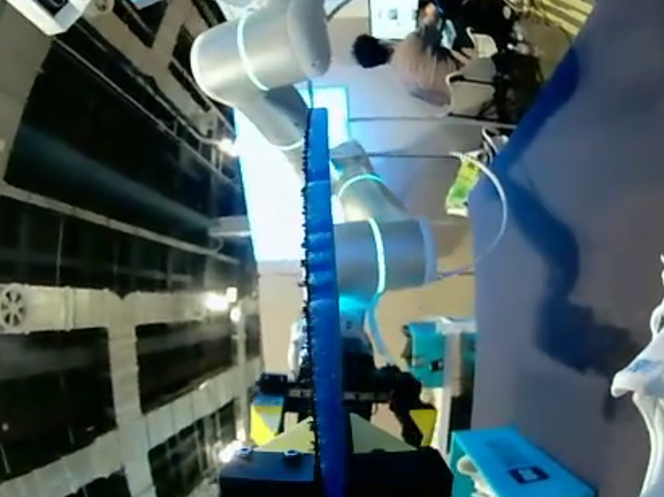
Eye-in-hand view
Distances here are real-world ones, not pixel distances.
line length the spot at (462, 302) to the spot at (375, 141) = 1.3 m
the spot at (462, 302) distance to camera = 2.3 m
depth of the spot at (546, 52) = 1.5 m
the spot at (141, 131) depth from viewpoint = 4.1 m
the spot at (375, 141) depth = 2.2 m
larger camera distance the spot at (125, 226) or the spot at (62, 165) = The spot at (125, 226)
